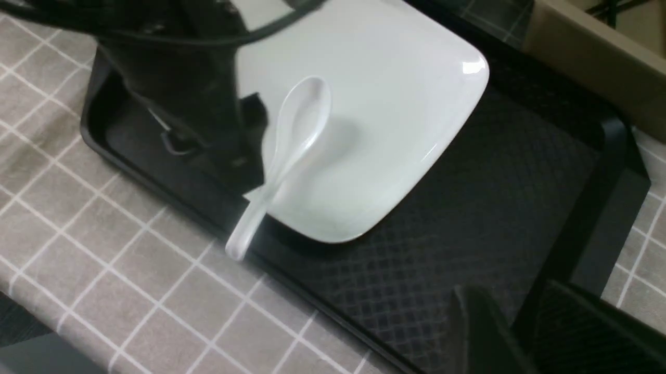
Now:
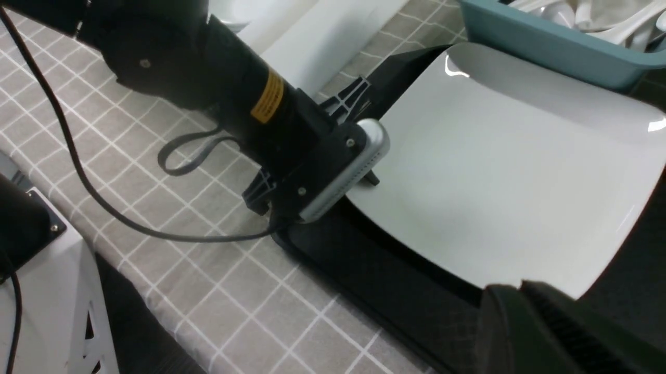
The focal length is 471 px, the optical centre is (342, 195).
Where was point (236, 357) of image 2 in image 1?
[43, 277]
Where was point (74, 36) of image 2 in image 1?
moved
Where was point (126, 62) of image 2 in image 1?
moved
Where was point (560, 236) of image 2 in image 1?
[398, 140]
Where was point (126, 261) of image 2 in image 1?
out of view
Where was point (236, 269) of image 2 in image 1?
[40, 178]
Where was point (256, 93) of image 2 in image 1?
moved
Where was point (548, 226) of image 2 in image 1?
[388, 130]
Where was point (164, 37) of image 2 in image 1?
moved
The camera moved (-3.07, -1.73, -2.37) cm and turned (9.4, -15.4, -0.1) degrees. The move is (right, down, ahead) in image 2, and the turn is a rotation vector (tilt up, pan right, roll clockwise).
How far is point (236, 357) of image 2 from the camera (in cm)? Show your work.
Same point in image 1: (43, 277)
Lens distortion: small
Corrected for the turn = (43, 277) rotated by (-9.4, 15.4, 0.1) degrees = (190, 344)
Disparity in x = 190 - 236 = -46 px
Pixels from centre = 190 - 342 = -152 px
Depth = (focal length × move right - pixels from centre × move ahead) / disparity = (471 × (-3.07) - (-152) × (-2.37)) / (-46) = (-1445.97 - 360.24) / (-46) = -1806.21 / (-46) = 39.3 cm
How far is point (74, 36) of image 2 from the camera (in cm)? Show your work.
Same point in image 1: it moved, so can't triangulate
Estimated depth ≈ 27.0 cm
